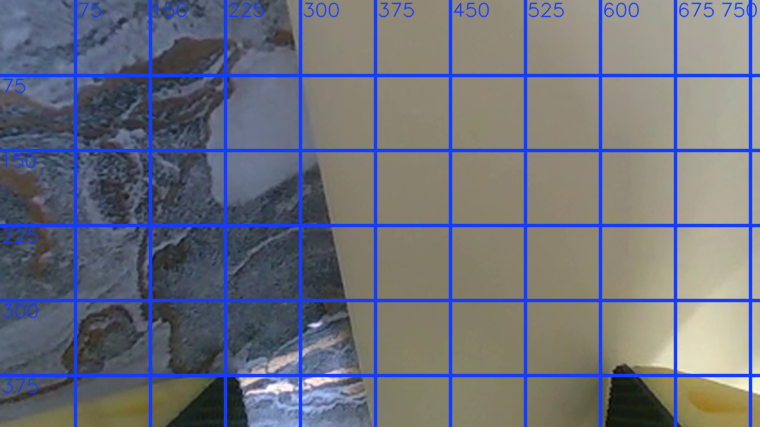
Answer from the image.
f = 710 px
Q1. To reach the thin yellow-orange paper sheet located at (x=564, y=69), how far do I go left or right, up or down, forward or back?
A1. Go 0.7 inches to the right, 1.6 inches up and 0.7 inches forward.

